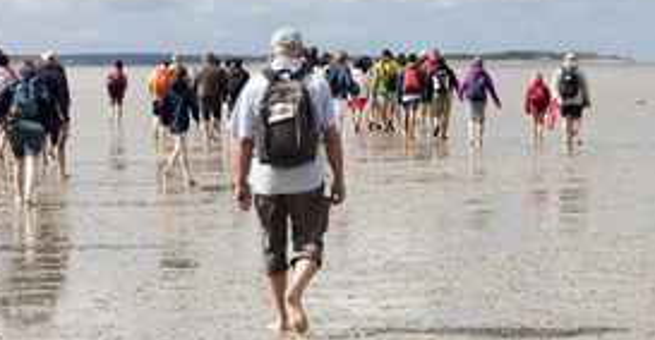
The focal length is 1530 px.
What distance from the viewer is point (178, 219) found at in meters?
16.4

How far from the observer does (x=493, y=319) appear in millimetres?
10011

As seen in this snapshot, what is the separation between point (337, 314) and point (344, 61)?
2212cm

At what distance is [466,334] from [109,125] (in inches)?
1158

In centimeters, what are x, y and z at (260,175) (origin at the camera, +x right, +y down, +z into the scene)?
(-42, 4, 951)

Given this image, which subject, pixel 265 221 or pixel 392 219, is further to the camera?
pixel 392 219

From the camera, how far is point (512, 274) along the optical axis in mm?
12062

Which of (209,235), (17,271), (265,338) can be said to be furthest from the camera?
(209,235)

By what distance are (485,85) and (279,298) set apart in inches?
752

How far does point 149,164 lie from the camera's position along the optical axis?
24719 mm

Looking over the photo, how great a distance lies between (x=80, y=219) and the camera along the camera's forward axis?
54.1ft

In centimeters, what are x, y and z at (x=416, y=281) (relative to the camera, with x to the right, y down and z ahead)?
(68, 85, 1171)

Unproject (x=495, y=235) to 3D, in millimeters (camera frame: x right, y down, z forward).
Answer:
(1590, 626, 14546)

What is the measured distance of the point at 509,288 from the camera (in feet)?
37.2

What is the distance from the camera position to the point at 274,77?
30.7ft

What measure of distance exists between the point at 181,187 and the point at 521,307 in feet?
33.6

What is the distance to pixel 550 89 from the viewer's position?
29.5m

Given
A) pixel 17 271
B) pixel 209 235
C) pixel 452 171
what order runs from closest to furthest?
pixel 17 271 → pixel 209 235 → pixel 452 171

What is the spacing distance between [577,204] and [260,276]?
6.36 metres

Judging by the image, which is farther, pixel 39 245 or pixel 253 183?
pixel 39 245

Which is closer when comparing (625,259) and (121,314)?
(121,314)

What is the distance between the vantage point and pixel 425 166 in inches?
939

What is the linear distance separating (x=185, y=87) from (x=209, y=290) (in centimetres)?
916
